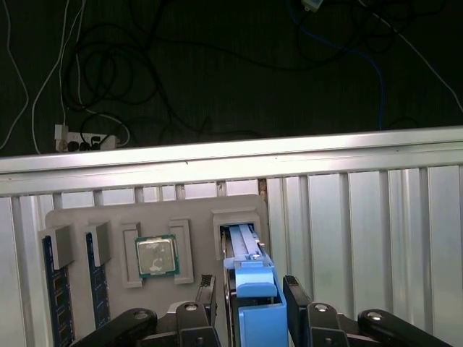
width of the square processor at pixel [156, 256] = 3.4 cm
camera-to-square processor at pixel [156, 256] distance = 25.8 cm
